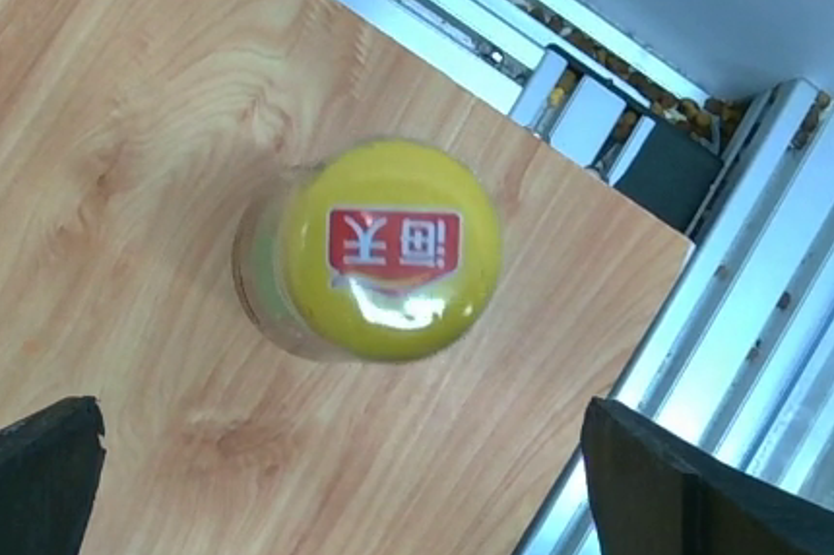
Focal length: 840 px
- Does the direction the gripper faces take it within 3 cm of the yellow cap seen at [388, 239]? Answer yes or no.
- No.
